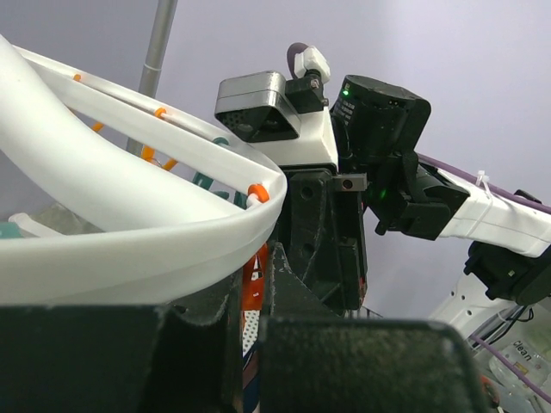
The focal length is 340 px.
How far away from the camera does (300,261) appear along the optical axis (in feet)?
0.64

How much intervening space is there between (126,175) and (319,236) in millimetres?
108

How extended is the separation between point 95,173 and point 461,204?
0.973 ft

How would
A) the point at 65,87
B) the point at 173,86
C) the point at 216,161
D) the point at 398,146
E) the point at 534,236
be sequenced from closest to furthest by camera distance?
the point at 216,161
the point at 65,87
the point at 398,146
the point at 534,236
the point at 173,86

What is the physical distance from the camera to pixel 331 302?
22.2 cm

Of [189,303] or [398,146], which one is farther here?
[398,146]

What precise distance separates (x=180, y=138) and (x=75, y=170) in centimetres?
6.4

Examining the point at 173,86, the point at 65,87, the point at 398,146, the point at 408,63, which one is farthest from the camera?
the point at 173,86

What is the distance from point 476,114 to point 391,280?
1.420 ft

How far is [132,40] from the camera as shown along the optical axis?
0.69m

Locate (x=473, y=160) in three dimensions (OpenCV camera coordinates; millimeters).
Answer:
(422, -102, 709)

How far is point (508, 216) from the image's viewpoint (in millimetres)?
346

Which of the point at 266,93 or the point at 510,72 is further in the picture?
the point at 510,72

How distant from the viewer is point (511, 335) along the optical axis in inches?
34.66

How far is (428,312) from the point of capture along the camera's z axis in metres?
0.87

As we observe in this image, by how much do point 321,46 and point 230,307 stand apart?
712 millimetres

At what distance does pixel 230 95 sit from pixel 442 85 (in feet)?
2.05

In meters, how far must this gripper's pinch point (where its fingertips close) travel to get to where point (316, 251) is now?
0.06

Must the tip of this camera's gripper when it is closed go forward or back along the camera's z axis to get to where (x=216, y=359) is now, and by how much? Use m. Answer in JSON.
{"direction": "back", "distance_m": 0.098}

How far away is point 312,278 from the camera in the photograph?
0.698 ft

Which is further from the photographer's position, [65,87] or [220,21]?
[220,21]

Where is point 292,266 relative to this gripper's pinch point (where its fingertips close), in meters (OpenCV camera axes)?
(0.016, 0.016, 0.047)

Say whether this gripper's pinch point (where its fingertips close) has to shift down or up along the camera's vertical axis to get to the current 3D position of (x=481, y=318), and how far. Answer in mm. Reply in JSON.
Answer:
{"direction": "down", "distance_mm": 134}

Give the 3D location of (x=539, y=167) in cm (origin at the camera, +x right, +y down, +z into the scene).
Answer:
(54.8, -8.5, 68.8)

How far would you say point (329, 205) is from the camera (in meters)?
0.20

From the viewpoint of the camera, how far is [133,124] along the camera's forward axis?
0.645 feet

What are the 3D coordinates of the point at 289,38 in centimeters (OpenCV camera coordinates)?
(3.2, -35.3, 69.4)
